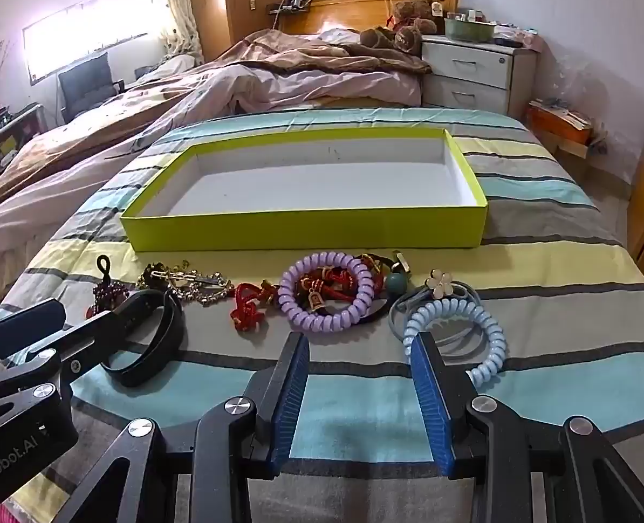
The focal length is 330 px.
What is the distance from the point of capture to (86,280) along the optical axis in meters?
0.234

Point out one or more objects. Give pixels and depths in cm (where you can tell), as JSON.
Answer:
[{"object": "black band", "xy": [144, 356]}, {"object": "purple coil tie", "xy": [328, 299]}, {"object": "red knot", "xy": [247, 310], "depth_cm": 18.1}, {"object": "lime-green tray", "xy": [306, 234], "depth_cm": 21.8}, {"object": "pale blue coil tie", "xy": [468, 329]}]

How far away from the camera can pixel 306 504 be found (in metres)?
0.107

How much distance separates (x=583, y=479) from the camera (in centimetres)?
4.2

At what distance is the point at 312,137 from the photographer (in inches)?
12.80

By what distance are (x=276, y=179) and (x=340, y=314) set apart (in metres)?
0.182

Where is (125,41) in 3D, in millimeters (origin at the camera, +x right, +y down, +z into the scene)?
(-1738, -1832, 1988)

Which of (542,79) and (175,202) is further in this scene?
(542,79)

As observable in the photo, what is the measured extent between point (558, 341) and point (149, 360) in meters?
0.225

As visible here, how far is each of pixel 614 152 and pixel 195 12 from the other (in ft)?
10.297

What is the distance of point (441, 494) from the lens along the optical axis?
0.102 metres

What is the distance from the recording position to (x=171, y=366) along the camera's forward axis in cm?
16.7

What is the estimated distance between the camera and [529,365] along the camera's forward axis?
14.0 cm

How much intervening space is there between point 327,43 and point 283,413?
176.6cm

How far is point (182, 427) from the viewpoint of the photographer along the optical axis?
7.6 cm

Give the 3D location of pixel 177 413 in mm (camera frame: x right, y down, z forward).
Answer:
(-75, 76, 145)

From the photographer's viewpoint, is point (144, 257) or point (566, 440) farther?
point (144, 257)

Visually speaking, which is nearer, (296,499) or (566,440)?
(566,440)
